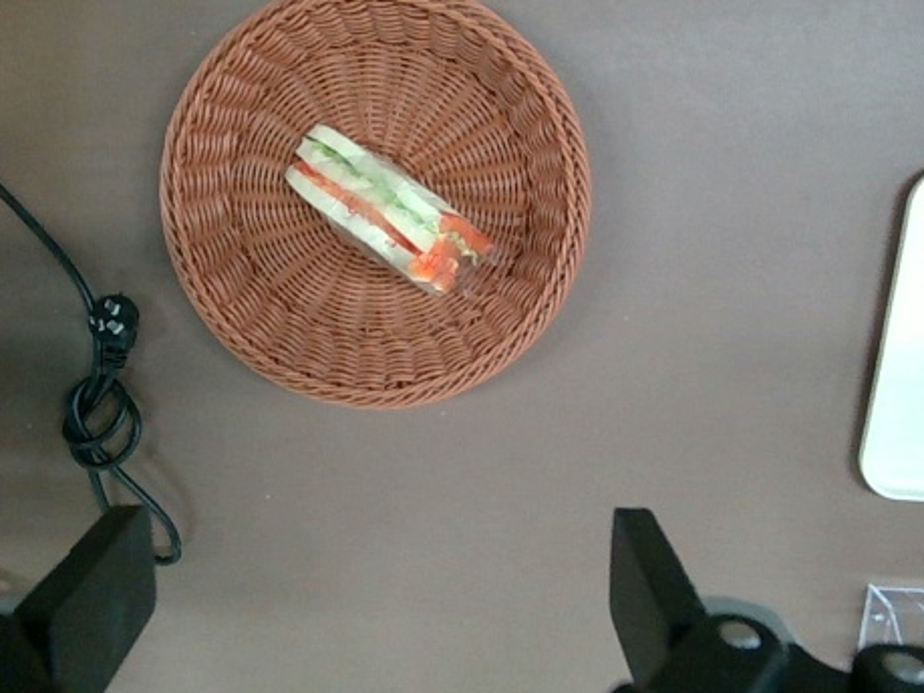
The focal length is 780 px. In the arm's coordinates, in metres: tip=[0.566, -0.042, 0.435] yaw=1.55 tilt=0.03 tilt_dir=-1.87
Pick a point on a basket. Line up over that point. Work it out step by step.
Basket: at (230, 95)
Where the gripper would land: (438, 265)
Error right in the image ≈ -0.144 m
Error up in the image ≈ 0.112 m
Image right, in the arm's axes = (cos(yaw), sin(yaw)) = (cos(1.55), sin(1.55)) = (0.021, 1.000)
Image up, in the arm's axes = (-sin(yaw), cos(yaw)) = (-1.000, 0.021)
Move = error right · image right + error up · image up = -0.144 · (0.021, 1.000) + 0.112 · (-1.000, 0.021) = (-0.115, -0.142) m
Target = tip + move = (0.566, -0.042) + (-0.115, -0.142) = (0.451, -0.184) m
Distance to move = √((-0.115)² + (-0.142)²) = 0.183 m
Lined up before the move (within 0.02 m)? 0.183 ≥ 0.02, so no
